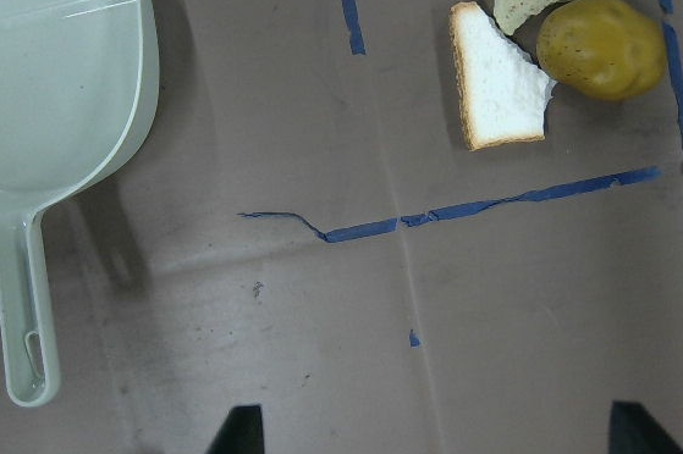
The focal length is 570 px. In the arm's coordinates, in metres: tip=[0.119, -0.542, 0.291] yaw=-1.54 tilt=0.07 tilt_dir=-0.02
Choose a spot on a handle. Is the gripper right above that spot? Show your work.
Handle: pixel (32, 374)
Going straight down, the gripper lands at: (407, 268)
Offset right in the picture ≈ -0.254 m
Offset up in the picture ≈ -0.054 m
Picture right, in the arm's axes = (cos(yaw), sin(yaw)) = (cos(-1.54), sin(-1.54)) = (0.031, -1.000)
Picture up, in the arm's axes = (-sin(yaw), cos(yaw)) = (1.000, 0.031)
Move = offset right * picture right + offset up * picture up = -0.254 * (0.031, -1.000) + (-0.054) * (1.000, 0.031) = (-0.062, 0.252) m
New position = tip + move = (0.119, -0.542) + (-0.062, 0.252) = (0.057, -0.290) m
Distance to move = sqrt((-0.062)^2 + 0.252^2) = 0.260 m
Lined up (within 0.02 m)? 0.260 >= 0.02, so no
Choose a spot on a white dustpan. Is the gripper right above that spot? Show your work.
White dustpan: pixel (78, 53)
Going straight down, the gripper lands at: (407, 268)
Offset right in the picture ≈ -0.249 m
Offset up in the picture ≈ 0.174 m
Picture right, in the arm's axes = (cos(yaw), sin(yaw)) = (cos(-1.54), sin(-1.54)) = (0.031, -1.000)
Picture up, in the arm's axes = (-sin(yaw), cos(yaw)) = (1.000, 0.031)
Move = offset right * picture right + offset up * picture up = -0.249 * (0.031, -1.000) + 0.174 * (1.000, 0.031) = (0.166, 0.254) m
New position = tip + move = (0.119, -0.542) + (0.166, 0.254) = (0.285, -0.288) m
Distance to move = sqrt(0.166^2 + 0.254^2) = 0.303 m
Lined up (within 0.02 m)? 0.303 >= 0.02, so no
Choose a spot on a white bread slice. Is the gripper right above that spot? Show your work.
White bread slice: pixel (505, 90)
Going straight down, the gripper lands at: (407, 268)
Offset right in the picture ≈ 0.075 m
Offset up in the picture ≈ 0.136 m
Picture right, in the arm's axes = (cos(yaw), sin(yaw)) = (cos(-1.54), sin(-1.54)) = (0.031, -1.000)
Picture up, in the arm's axes = (-sin(yaw), cos(yaw)) = (1.000, 0.031)
Move = offset right * picture right + offset up * picture up = 0.075 * (0.031, -1.000) + 0.136 * (1.000, 0.031) = (0.138, -0.071) m
New position = tip + move = (0.119, -0.542) + (0.138, -0.071) = (0.257, -0.613) m
Distance to move = sqrt(0.138^2 + (-0.071)^2) = 0.155 m
Lined up (within 0.02 m)? 0.155 >= 0.02, so no
